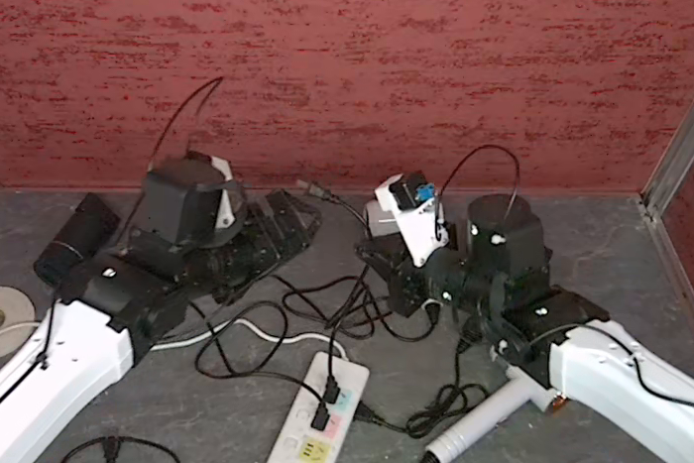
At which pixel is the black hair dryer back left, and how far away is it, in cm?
(64, 259), 107.4 cm
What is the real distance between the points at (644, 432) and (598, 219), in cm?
73.7
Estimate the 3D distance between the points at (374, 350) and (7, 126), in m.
0.69
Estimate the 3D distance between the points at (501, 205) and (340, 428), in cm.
39.4
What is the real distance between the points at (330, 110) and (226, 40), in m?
0.20
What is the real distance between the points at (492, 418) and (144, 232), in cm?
57.1
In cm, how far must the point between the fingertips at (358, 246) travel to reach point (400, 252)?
9.0
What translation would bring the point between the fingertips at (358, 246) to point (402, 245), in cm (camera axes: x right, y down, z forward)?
3.5, 0.1, -9.3
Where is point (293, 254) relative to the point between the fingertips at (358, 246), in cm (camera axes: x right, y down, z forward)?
-7.7, 1.1, -14.6
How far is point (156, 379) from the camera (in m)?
1.00
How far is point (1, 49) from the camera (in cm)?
105.0
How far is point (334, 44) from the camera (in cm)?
103.4
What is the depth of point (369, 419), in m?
0.95
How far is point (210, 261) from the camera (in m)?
0.65
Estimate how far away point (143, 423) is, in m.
0.96
